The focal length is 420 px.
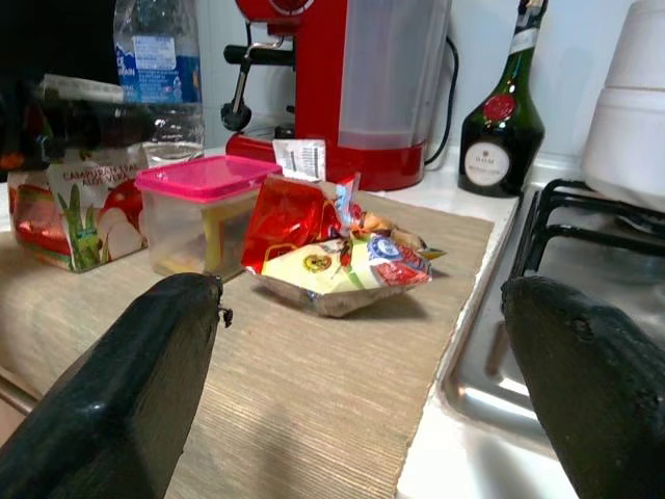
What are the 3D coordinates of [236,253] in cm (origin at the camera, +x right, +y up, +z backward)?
(-6.0, -0.6, -26.6)

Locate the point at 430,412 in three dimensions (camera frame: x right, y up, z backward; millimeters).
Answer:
(42, -71, -176)

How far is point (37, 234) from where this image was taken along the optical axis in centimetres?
26.5

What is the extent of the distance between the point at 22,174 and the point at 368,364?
0.240 meters

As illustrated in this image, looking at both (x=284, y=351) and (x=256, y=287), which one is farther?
(x=256, y=287)

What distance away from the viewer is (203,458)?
0.583 ft

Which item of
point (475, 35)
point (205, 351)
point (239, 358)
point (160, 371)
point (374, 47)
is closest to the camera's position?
point (160, 371)

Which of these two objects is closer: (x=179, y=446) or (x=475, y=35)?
(x=179, y=446)

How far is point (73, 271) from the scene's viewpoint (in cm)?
26.2

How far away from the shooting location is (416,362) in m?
0.205

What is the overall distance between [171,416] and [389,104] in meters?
0.448

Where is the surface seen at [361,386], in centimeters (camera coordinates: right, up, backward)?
(1.3, -6.3, -18.7)

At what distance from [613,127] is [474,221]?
140 mm

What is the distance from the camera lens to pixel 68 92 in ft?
0.809

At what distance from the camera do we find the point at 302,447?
157mm

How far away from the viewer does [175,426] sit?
0.074 metres

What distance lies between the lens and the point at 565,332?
75 mm

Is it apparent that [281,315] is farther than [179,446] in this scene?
Yes

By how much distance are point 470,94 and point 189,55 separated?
15.73 inches

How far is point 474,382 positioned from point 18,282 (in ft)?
0.853

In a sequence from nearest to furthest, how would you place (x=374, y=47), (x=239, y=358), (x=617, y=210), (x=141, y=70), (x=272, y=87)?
(x=239, y=358)
(x=141, y=70)
(x=617, y=210)
(x=374, y=47)
(x=272, y=87)

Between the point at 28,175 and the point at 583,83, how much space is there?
0.588 meters

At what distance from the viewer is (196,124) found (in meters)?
0.339
